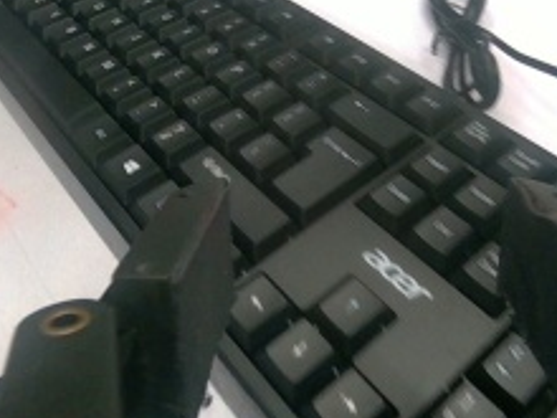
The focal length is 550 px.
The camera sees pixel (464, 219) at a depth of 17 centimeters.
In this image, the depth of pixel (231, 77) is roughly 22 centimeters.
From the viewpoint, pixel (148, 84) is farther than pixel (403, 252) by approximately 7 centimeters.
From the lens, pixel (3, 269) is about 20 centimeters away.
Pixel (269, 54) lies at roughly 23 centimeters from the camera.
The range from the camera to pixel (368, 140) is 19 centimeters.
